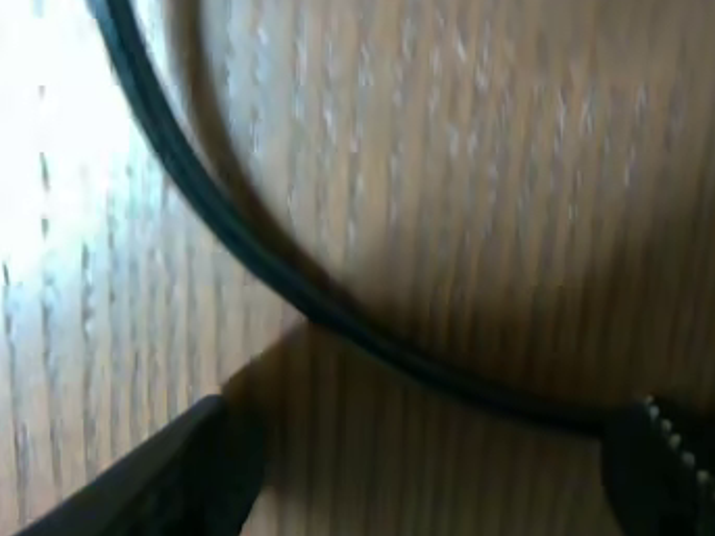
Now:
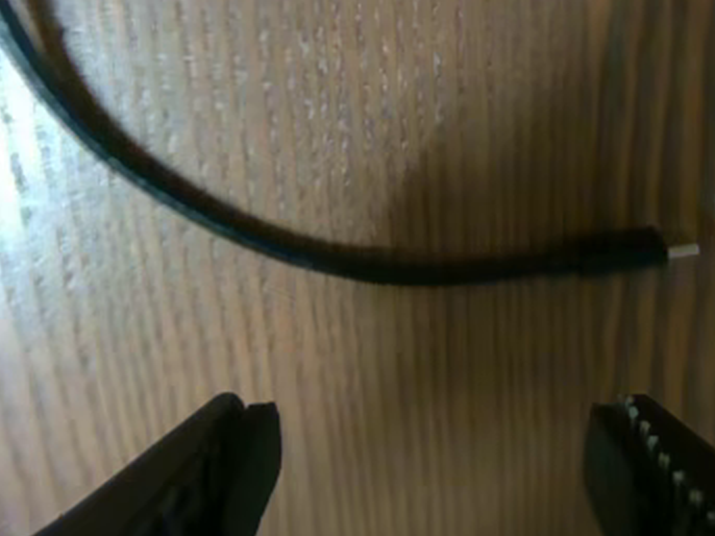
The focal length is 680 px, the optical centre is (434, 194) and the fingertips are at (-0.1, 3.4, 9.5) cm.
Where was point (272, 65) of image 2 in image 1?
[411, 70]
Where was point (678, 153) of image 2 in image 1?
out of view
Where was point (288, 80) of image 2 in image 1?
[430, 94]
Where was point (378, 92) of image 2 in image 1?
[551, 131]
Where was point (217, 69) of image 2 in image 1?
[335, 64]
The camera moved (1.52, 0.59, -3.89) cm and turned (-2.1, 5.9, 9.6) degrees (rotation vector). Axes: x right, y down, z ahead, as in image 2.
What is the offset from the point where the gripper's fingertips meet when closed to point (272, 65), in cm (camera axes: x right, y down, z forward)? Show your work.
Same point in image 1: (411, 70)
Lens distortion: small
With the camera's turn undone = (411, 70) rotated by (2.1, -5.9, -9.6) degrees = (317, 54)
Disparity in x = 317 - 272 = 45 px
Pixels from centre = 317 - 434 = -117 px
Depth = (focal length * move right - pixels from centre * move ahead) / disparity = (680 * 1.52 - (-117) * (-3.89)) / 45 = (1033.6 - 455.13) / 45 = 578.47 / 45 = 12.9 cm
Right of the camera = (x - centre x) * depth / focal length = (272 - 434) * 12.9 / 680 = -3.1 cm
Down from the camera = (y - centre y) * depth / focal length = (65 - 194) * 12.9 / 680 = -2.4 cm
From the fingertips = (right, down, depth) - fingertips = (-3.1, -2.4, 12.9) - (-0.1, 3.4, 9.5) = (-3.0, -5.8, 3.4) cm
Between the fingers? no
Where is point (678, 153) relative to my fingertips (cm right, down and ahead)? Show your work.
Same point in image 1: out of view, so can't triangulate
Estimated depth ≈ 15.0 cm
Right of the camera = (x - centre x) * depth / focal length = (678 - 434) * 15.0 / 680 = 5.4 cm
Down from the camera = (y - centre y) * depth / focal length = (153 - 194) * 15.0 / 680 = -0.9 cm
From the fingertips = (right, down, depth) - fingertips = (5.4, -0.9, 15.0) - (-0.1, 3.4, 9.5) = (5.5, -4.3, 5.5) cm
Between the fingers? no
